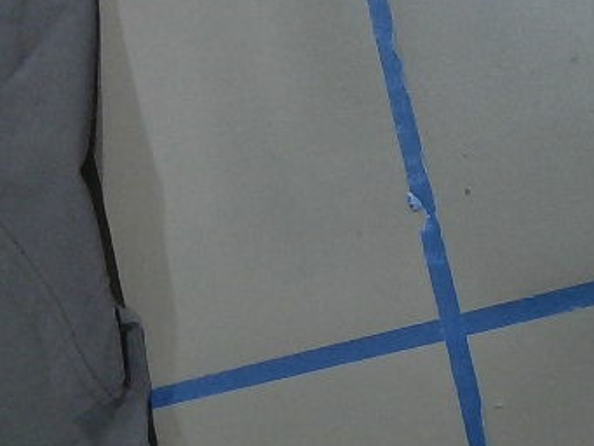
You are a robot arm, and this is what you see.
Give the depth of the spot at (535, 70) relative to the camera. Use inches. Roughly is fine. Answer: 14 in
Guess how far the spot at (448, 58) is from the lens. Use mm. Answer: 370 mm
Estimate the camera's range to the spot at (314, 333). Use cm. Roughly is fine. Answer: 38 cm
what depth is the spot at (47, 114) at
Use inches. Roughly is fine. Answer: 18 in
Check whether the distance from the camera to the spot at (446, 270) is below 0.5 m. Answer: Yep
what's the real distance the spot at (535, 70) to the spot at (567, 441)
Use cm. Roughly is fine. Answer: 16 cm
